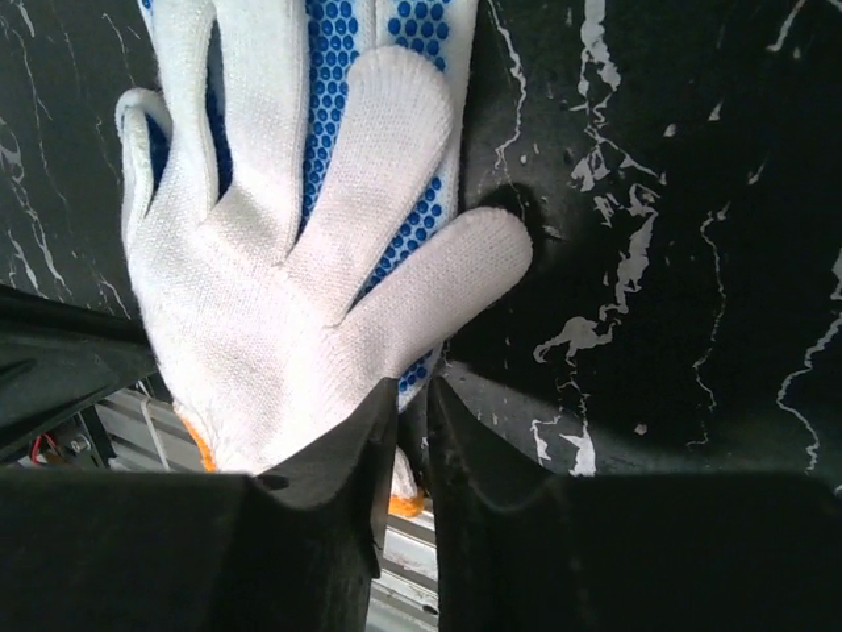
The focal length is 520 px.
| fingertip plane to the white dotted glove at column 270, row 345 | 2.4 cm |
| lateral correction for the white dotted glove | left |
